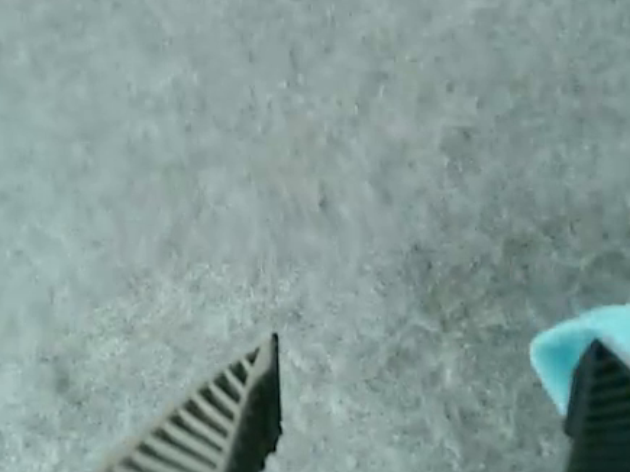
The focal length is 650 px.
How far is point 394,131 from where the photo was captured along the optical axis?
0.925 ft

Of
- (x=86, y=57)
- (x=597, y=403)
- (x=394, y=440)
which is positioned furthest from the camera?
(x=86, y=57)

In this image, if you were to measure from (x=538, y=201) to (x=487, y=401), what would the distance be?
0.081 meters

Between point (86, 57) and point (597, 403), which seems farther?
point (86, 57)

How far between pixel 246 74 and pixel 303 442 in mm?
169

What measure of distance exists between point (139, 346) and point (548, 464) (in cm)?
17.3

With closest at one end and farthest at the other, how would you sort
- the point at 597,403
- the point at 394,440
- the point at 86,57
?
the point at 597,403, the point at 394,440, the point at 86,57

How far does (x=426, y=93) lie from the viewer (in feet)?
0.927

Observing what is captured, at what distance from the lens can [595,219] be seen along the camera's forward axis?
249 mm

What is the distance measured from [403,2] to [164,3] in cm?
12.4

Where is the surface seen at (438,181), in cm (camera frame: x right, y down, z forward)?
(5.1, -2.3, 27.0)

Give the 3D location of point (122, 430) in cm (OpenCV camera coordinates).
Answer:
(-8.1, 8.2, 28.1)

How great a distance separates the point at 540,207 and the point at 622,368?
6.13 inches

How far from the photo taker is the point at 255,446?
0.352 feet

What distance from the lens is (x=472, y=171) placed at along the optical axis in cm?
26.7

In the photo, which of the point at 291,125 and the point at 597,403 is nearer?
the point at 597,403

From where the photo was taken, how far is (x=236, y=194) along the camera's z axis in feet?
0.971

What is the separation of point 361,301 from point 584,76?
0.428ft

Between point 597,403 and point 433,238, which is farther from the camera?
point 433,238

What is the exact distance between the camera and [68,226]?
31.7 cm

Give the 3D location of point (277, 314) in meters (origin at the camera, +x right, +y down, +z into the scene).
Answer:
(-0.016, 0.033, 0.275)

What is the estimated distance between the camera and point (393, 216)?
0.892 feet

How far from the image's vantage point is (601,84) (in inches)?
10.30
